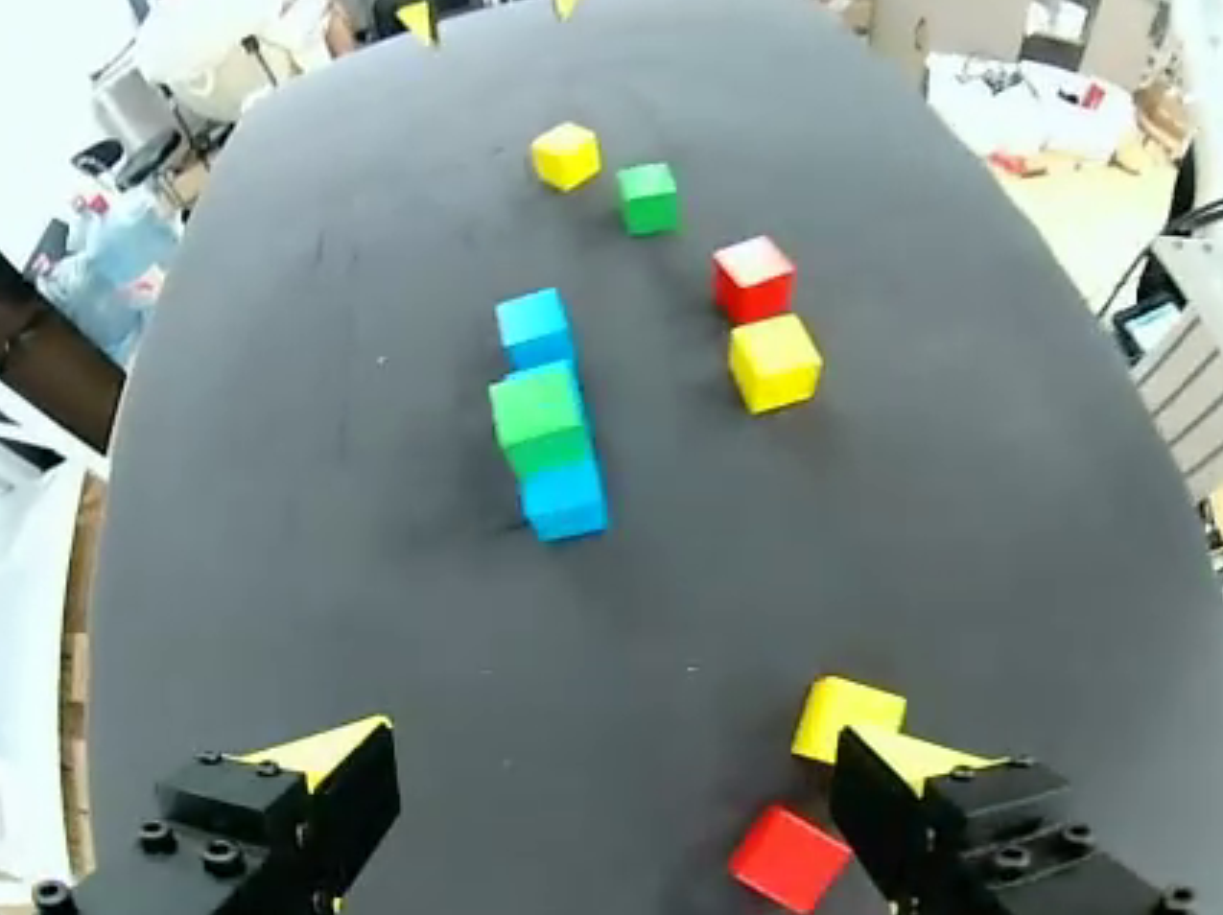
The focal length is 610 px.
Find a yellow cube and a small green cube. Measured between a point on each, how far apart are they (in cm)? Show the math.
Yellow cube: pixel (772, 352), depth ≈ 26.0 cm
Small green cube: pixel (651, 199), depth ≈ 31.5 cm
Offset across the image ≈ 11.7 cm
Depth offset = 31.5 - 26.0 = 5.5 cm
Distance = √(offset across the image² + depth offset²) = √(11.7² + 5.5²) = 12.9 cm
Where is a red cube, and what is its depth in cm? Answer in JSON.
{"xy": [792, 861], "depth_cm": 18.1}
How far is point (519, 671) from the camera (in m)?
0.249
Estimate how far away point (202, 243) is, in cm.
42.1
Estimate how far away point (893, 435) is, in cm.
26.9
